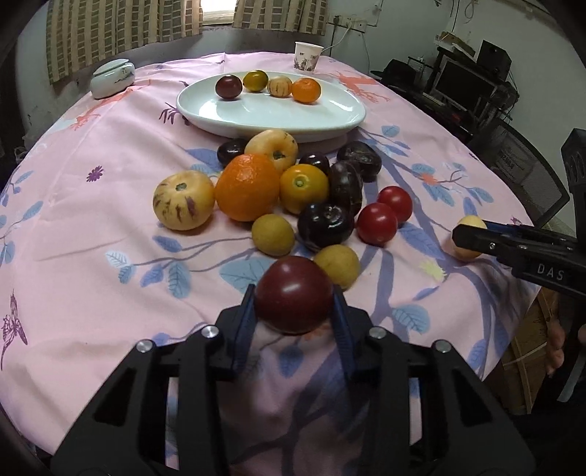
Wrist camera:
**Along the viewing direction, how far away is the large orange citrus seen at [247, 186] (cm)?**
The camera is 13.4 cm from the large orange citrus seen at [247, 186].

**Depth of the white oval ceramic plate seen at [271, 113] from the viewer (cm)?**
I'd say 26.9 cm.

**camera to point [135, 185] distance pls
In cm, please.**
It's roughly 16.9 cm from the lens.

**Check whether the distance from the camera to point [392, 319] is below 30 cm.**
yes

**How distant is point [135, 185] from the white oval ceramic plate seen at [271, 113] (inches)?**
approx 7.5 in

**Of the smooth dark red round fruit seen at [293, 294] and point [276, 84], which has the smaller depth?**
I'd say the smooth dark red round fruit seen at [293, 294].

